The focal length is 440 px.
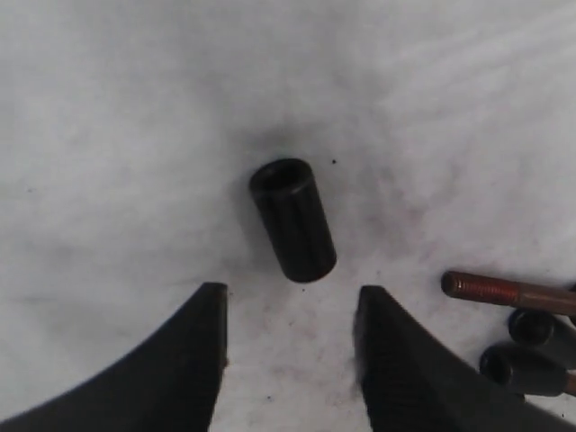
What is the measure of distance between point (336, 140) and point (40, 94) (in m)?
0.078

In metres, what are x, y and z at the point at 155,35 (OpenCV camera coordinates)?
(-0.032, -0.039, 0.107)

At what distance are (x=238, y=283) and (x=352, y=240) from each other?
0.136ft

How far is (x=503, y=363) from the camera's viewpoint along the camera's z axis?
189 mm

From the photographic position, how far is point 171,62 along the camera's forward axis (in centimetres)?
11.1

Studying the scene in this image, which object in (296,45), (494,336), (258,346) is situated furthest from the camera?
(494,336)

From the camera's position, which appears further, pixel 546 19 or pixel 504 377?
pixel 504 377

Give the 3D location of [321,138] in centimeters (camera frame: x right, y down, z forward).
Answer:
(1.0, -1.7, 12.9)

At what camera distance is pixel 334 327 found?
171mm

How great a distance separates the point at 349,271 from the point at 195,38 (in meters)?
0.093

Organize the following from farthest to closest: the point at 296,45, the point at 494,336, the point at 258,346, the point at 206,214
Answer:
1. the point at 494,336
2. the point at 258,346
3. the point at 206,214
4. the point at 296,45

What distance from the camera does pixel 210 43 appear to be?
110mm

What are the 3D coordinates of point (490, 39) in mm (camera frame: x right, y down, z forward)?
(55, -43, 123)

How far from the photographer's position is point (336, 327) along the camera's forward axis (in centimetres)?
17.2

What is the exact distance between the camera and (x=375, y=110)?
128mm

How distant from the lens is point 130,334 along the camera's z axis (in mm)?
154

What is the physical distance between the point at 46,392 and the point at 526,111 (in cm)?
18.8

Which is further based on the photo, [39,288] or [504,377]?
[504,377]

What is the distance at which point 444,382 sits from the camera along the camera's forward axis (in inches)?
2.89

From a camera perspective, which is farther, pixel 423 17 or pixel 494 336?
pixel 494 336

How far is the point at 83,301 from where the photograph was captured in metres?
0.143

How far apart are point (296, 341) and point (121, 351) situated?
0.207ft

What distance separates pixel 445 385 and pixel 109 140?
97 mm
